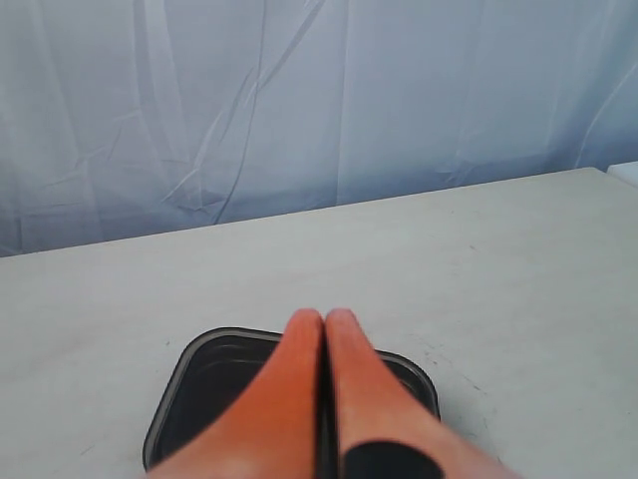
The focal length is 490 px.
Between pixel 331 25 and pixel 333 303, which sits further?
pixel 331 25

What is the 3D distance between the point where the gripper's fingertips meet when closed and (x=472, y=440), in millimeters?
410

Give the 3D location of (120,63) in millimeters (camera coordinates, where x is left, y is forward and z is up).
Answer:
(263, 660, 205)

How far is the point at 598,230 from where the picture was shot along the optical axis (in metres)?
0.817

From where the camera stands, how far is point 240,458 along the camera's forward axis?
0.062 metres

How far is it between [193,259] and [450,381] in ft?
1.216

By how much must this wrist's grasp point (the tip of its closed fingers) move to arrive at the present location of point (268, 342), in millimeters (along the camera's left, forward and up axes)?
(48, 347, -87)

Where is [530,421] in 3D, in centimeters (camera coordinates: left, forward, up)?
(-20.7, 48.1, -19.8)

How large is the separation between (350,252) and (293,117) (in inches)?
9.38

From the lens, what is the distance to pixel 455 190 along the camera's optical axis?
36.32 inches

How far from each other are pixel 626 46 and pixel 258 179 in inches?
28.81

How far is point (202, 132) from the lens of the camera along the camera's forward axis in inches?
29.50

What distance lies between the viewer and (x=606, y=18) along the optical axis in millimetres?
879

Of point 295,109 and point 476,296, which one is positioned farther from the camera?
point 295,109

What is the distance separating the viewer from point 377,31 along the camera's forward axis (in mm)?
752

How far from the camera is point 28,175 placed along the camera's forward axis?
695 millimetres

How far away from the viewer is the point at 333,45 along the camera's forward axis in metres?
0.742

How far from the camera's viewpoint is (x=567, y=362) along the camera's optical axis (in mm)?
552

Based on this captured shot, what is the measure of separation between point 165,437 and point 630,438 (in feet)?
1.395

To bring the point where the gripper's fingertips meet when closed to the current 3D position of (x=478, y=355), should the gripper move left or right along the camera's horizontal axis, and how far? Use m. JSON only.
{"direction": "right", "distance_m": 0.179}

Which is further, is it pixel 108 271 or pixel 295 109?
pixel 295 109

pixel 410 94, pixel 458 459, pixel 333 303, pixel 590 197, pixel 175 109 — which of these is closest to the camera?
pixel 458 459

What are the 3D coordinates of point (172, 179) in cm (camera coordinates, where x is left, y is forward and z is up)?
(22.7, 77.3, 6.0)

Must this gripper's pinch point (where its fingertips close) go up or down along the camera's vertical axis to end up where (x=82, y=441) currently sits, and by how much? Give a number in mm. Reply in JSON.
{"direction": "down", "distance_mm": 167}

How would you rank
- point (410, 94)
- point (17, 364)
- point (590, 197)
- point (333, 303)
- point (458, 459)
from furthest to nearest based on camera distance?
point (590, 197), point (410, 94), point (333, 303), point (17, 364), point (458, 459)

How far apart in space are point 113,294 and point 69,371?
4.84 inches

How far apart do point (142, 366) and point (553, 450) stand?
40.9 centimetres
